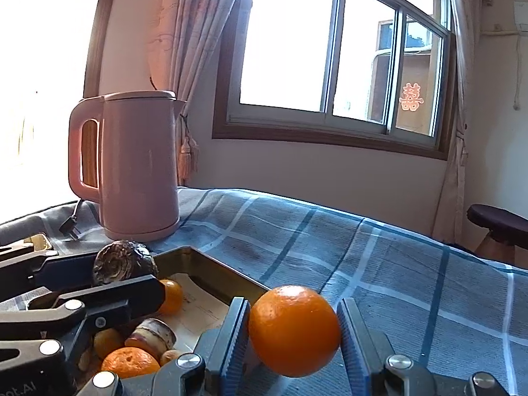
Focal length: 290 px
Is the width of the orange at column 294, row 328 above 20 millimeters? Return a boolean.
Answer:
true
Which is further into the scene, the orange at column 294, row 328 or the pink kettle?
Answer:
the pink kettle
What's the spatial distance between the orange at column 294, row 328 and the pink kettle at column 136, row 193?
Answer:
approx. 382 millimeters
